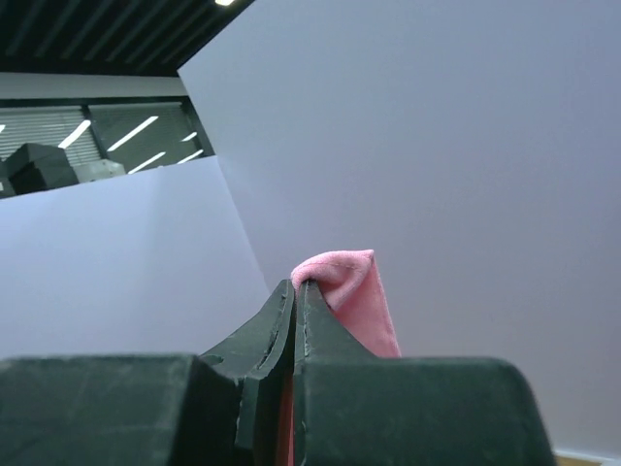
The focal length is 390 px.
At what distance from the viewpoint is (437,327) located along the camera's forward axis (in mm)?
919

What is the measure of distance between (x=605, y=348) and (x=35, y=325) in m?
1.110

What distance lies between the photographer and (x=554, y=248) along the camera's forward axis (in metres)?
0.721

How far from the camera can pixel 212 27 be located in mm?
3657

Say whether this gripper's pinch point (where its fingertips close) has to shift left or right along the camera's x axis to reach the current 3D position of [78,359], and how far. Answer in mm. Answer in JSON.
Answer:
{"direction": "left", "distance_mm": 16}

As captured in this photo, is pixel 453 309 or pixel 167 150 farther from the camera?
pixel 167 150

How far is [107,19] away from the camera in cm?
320.6

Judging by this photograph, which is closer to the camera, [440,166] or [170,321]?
[440,166]

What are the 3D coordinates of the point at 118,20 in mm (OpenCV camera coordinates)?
(-1645, -1826, 3223)

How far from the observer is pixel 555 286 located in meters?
0.741

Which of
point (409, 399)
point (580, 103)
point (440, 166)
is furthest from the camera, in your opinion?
point (440, 166)

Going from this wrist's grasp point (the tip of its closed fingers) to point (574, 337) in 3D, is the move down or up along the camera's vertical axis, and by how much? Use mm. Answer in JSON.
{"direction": "down", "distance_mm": 182}

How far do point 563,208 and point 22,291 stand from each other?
3.417 feet

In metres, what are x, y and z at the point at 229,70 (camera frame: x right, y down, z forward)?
(-0.217, -0.433, 0.999)

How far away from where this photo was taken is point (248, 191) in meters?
1.103

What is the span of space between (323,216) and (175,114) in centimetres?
407.2

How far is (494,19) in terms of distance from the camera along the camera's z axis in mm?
664

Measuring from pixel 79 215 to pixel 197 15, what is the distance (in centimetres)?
334.7

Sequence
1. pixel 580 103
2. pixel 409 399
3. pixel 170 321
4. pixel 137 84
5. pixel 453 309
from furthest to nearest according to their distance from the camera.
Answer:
pixel 137 84
pixel 170 321
pixel 453 309
pixel 580 103
pixel 409 399

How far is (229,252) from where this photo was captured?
113.0cm

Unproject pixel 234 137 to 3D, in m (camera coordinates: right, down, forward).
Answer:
(-0.217, -0.273, 1.065)

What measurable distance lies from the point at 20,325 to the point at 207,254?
17.76 inches

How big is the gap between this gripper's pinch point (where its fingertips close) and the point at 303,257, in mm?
929

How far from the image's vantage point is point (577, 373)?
770mm

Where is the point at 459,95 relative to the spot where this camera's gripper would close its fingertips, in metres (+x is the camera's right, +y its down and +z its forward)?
(0.287, -0.287, 0.580)

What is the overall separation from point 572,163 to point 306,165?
56.2 cm
